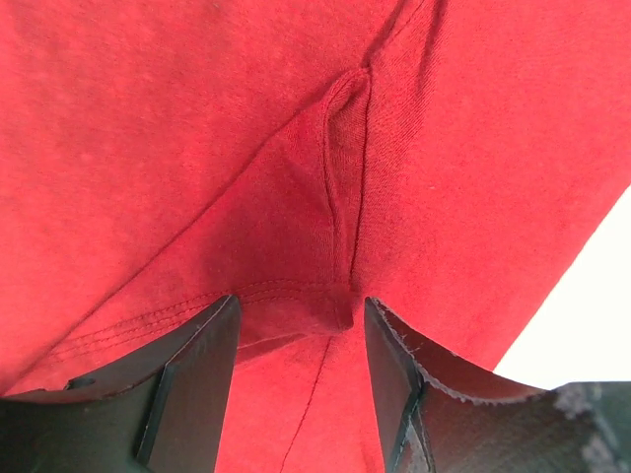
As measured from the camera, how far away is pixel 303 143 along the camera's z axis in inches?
5.26

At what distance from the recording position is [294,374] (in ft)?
0.611

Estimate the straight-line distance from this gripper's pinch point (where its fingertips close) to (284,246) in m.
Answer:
0.023

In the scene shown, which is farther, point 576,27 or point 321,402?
point 321,402

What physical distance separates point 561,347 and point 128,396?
0.214 meters

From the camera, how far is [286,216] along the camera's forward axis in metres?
0.145

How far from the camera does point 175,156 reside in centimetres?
13.4

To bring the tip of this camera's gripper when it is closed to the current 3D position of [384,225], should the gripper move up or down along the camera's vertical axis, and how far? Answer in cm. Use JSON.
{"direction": "up", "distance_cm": 3.0}

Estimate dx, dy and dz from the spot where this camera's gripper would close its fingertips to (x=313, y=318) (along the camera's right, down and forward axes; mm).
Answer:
(5, 8, 10)

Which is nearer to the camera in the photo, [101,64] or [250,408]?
[101,64]

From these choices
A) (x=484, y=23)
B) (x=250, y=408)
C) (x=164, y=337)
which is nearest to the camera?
(x=164, y=337)

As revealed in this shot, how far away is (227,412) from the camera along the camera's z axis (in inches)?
7.47

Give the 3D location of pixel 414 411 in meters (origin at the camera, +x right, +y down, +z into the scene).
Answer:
(0.017, 0.032, 0.071)

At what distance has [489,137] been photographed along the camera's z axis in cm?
14.4

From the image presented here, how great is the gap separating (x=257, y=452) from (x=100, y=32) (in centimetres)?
20.1

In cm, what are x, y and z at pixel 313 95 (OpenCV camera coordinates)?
(-0.3, -4.9, 13.0)

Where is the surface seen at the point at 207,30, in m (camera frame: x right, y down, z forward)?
(-0.035, -0.065, 0.118)

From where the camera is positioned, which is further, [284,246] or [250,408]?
[250,408]

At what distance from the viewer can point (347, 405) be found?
0.195 m

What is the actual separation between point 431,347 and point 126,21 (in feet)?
0.418

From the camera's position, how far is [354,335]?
0.576 ft

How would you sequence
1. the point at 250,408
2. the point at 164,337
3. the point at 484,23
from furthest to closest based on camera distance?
the point at 250,408 > the point at 484,23 > the point at 164,337

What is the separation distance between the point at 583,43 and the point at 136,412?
0.170m

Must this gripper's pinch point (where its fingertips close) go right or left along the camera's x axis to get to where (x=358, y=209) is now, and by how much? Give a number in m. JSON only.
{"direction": "right", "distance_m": 0.022}

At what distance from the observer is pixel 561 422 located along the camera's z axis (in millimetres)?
35

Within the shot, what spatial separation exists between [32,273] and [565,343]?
0.822ft

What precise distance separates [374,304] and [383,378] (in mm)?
31
